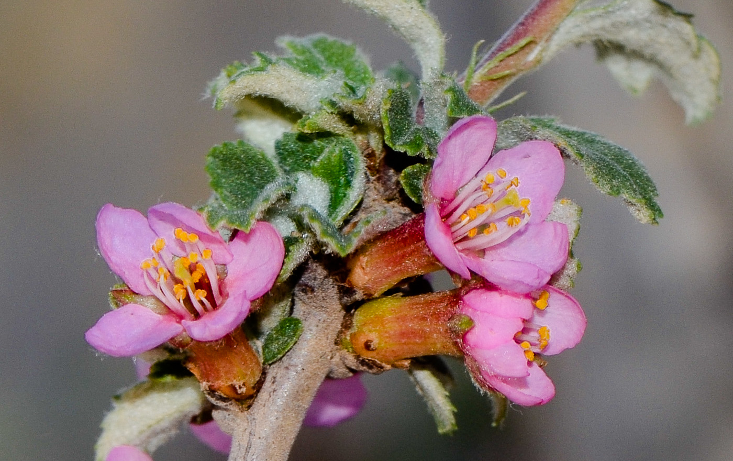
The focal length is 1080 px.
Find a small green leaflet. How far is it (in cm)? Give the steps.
Pixel: (591, 161)
Opposite edges: (511, 118), (662, 213)
Span in pixels = √((662 − 511)² + (213 − 118)²) = 178 px
Actual span ≈ 1.0 cm
Depth = focal length × actual span ÷ span in pixels = 1080 × 1.0 ÷ 178 = 6.1 cm
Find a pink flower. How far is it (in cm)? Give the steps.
Pixel: (179, 276)
Opposite edges: (87, 330), (284, 254)
Span in pixels = √((284 − 87)² + (330 − 254)²) = 211 px
Actual span ≈ 1.2 cm
Depth = focal length × actual span ÷ span in pixels = 1080 × 1.2 ÷ 211 = 6.1 cm
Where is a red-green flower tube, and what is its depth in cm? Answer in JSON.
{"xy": [405, 327], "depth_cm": 6.2}
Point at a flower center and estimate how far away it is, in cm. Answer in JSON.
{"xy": [487, 211], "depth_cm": 6.1}
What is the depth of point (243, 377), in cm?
6.1
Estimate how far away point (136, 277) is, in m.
0.059
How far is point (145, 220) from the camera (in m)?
0.060
